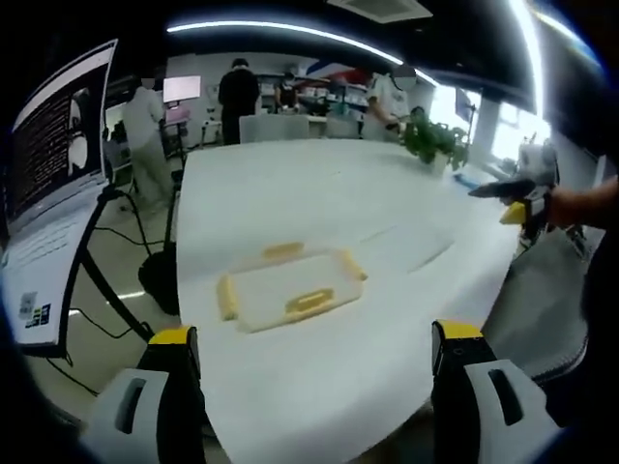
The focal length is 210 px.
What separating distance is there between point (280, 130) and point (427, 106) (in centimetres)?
557.8

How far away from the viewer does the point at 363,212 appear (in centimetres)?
46.4

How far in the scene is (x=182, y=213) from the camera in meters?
0.397

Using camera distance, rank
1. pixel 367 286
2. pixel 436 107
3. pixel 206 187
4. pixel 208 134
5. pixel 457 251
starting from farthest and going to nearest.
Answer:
pixel 436 107 → pixel 208 134 → pixel 206 187 → pixel 457 251 → pixel 367 286

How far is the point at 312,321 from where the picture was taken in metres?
0.233

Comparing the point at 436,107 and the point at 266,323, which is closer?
the point at 266,323

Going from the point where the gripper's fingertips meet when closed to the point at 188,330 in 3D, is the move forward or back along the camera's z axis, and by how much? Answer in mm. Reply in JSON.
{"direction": "back", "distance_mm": 35}

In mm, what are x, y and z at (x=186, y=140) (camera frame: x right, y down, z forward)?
(-2799, -1975, 3449)

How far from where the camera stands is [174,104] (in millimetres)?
1876

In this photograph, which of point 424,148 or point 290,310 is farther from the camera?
point 424,148

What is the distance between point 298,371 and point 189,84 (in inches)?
125.41

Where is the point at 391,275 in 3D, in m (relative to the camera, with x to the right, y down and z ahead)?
(0.119, 0.069, 0.305)

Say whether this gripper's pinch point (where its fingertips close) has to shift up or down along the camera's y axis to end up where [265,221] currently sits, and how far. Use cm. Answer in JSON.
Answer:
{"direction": "up", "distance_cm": 7.1}

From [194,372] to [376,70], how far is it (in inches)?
260.73

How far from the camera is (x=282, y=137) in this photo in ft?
3.694

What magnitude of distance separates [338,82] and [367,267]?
4582 mm

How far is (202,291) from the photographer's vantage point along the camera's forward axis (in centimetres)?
24.6

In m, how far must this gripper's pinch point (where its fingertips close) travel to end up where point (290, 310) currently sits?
0.106

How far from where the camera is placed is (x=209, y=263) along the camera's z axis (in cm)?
29.0

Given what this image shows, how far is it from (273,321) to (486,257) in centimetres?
48.2

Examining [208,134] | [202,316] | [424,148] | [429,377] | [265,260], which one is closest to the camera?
[429,377]

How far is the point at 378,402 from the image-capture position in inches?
5.92

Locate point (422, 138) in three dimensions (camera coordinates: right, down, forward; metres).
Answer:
(0.509, -0.449, 0.815)

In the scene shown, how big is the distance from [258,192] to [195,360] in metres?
0.461

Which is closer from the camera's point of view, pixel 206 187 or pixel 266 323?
pixel 266 323

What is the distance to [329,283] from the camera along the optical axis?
0.929 feet

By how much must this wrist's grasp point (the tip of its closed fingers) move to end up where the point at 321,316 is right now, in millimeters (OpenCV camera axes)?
(9, 54, 115)
